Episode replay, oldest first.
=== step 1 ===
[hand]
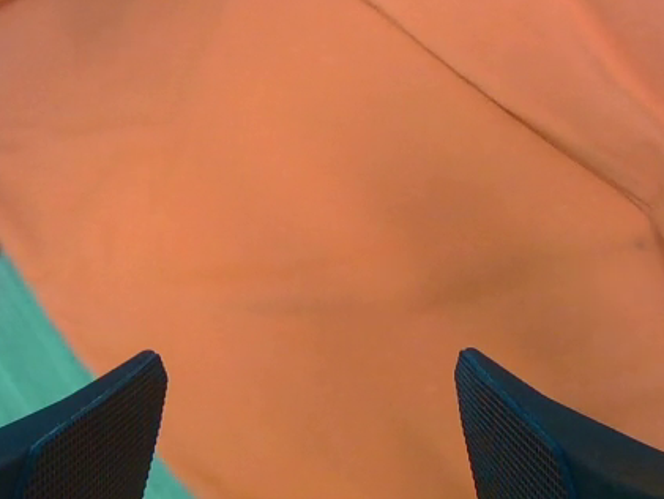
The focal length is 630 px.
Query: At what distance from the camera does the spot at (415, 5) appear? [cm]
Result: 28.9 cm
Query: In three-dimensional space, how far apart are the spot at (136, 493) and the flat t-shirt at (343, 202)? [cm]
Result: 19.2 cm
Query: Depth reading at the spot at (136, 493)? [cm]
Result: 12.7 cm
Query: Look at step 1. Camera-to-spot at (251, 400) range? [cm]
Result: 31.0 cm
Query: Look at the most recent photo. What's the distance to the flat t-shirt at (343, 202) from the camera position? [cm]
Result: 29.8 cm
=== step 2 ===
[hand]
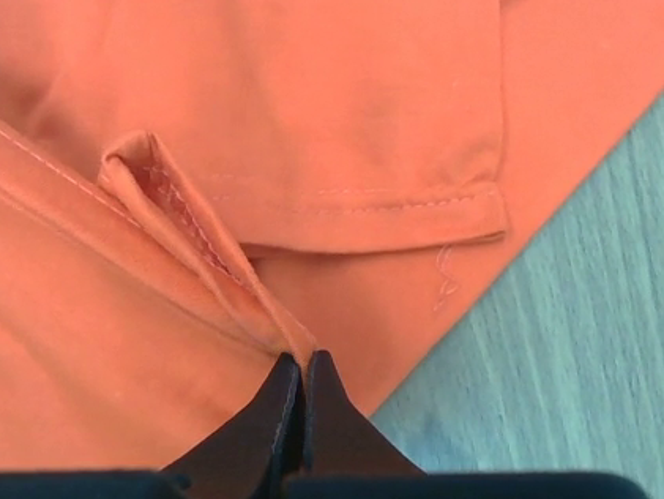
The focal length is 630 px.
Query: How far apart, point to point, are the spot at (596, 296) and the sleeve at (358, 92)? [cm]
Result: 9.9 cm
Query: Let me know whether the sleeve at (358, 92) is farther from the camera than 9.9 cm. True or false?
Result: true
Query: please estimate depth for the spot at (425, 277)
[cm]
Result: 19.8 cm
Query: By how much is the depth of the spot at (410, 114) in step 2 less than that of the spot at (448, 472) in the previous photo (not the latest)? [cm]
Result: 7.0 cm
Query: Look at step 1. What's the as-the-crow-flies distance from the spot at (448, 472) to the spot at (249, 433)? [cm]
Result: 10.1 cm
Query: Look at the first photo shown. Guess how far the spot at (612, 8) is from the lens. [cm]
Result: 25.4 cm
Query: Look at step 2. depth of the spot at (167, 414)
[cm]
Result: 18.6 cm
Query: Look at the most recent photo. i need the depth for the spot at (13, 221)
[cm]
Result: 18.1 cm
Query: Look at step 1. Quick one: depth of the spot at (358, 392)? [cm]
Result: 28.8 cm
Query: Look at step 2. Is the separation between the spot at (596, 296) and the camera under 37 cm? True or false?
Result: true
